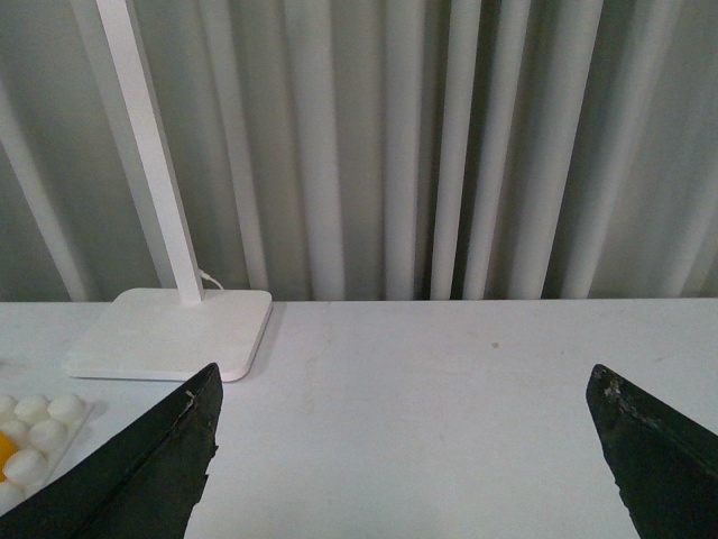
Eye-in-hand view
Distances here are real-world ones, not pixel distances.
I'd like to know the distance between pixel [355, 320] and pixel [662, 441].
Approx. 48.5 cm
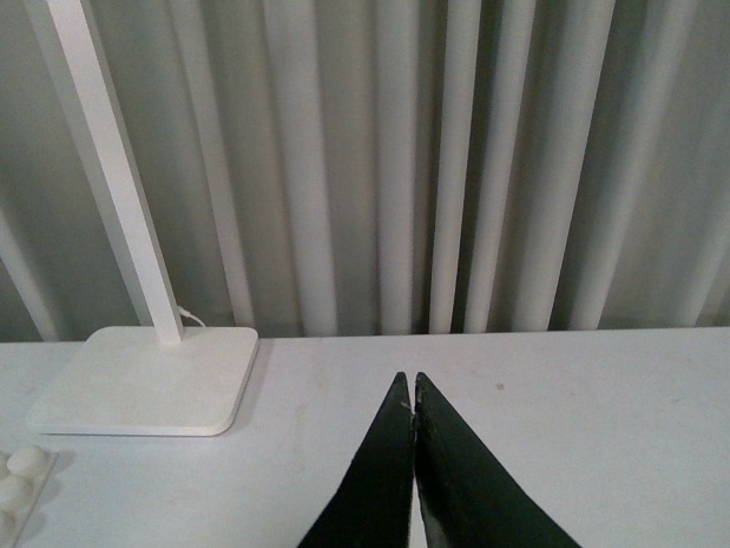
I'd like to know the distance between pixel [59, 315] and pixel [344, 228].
Approx. 40.9 cm
